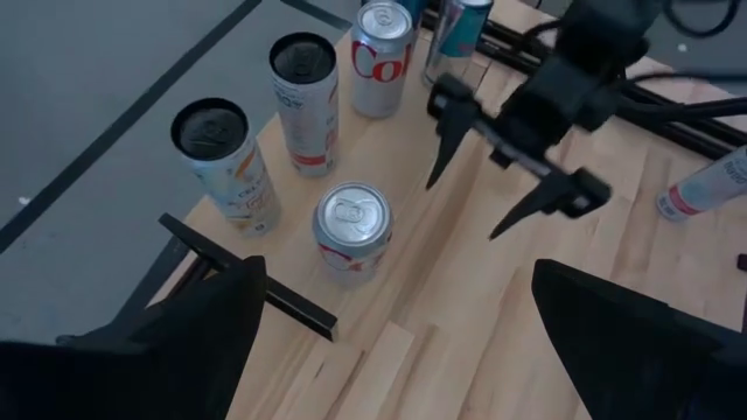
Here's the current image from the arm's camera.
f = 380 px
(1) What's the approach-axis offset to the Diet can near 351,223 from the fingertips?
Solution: Approximately 17.1 cm.
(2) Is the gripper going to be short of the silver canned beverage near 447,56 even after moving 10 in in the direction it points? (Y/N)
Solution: Y.
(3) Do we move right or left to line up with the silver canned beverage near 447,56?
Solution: Right.
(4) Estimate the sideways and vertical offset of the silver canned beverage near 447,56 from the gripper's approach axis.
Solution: 7.4 cm right, 7.9 cm up.
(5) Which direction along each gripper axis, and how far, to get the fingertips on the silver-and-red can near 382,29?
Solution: 0.5 cm left, 9.9 cm up, 31.3 cm forward.
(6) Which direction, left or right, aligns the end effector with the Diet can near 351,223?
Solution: Left.
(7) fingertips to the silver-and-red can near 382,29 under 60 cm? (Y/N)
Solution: Y.
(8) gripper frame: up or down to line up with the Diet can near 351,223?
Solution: Down.
